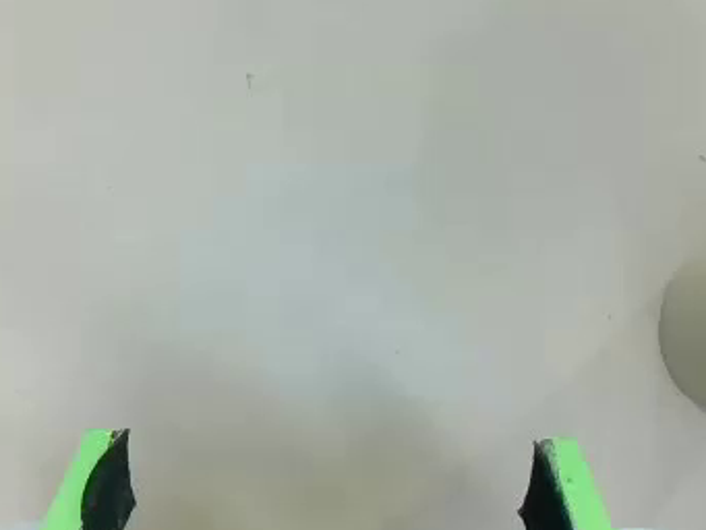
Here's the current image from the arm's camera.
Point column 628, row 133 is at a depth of 30.3 centimetres.
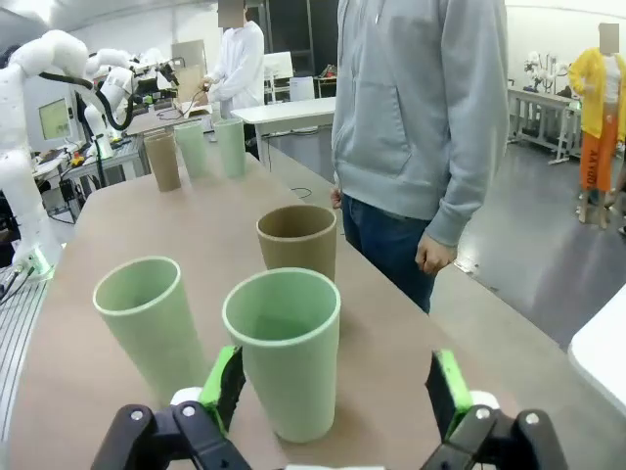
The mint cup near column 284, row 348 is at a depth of 22.2 centimetres.
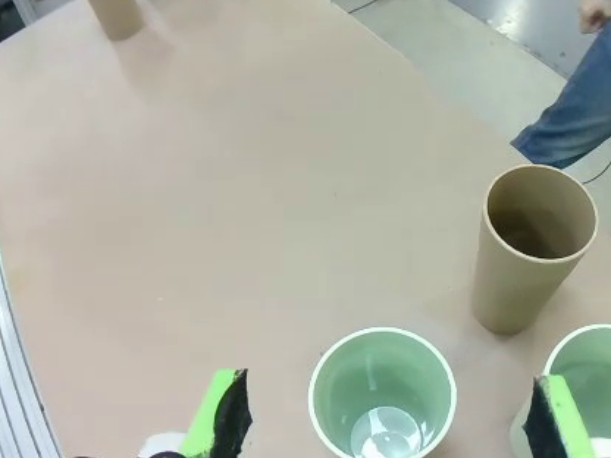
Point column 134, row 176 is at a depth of 65.0 centimetres.
